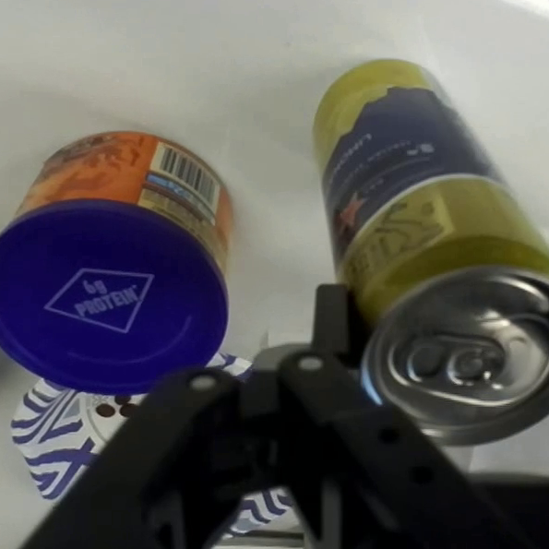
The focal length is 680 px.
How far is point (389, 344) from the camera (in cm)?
15.0
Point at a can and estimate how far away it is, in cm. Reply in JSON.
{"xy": [101, 285], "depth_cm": 24.0}
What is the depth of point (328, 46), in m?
0.258
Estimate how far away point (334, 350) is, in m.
0.132
